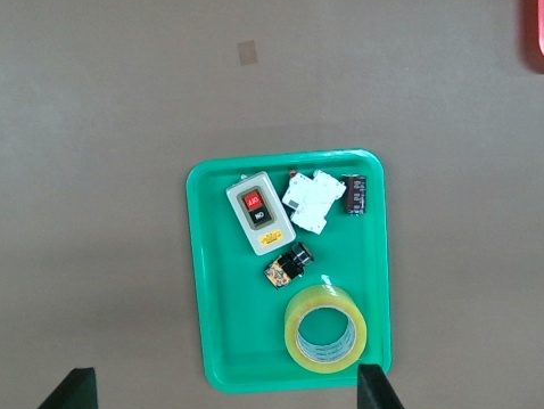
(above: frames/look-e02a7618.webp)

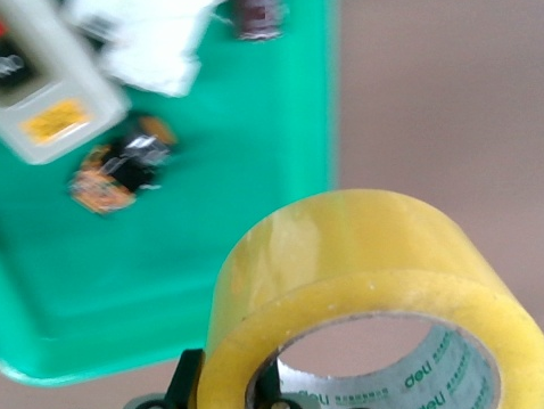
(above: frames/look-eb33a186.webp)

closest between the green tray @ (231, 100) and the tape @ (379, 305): tape
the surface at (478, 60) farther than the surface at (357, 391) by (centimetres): 12.9
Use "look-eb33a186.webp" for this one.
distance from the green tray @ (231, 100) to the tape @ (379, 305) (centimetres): 19.9
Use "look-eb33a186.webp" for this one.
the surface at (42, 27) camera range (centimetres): 19.4
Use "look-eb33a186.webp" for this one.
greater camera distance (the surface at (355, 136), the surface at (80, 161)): surface at (355, 136)
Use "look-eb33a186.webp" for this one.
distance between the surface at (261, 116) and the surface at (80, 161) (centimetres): 12.1
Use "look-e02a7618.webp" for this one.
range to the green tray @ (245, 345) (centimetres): 64.4
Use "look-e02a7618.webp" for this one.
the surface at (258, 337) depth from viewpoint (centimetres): 64.2
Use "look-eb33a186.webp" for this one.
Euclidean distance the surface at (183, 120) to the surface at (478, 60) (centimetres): 21.0
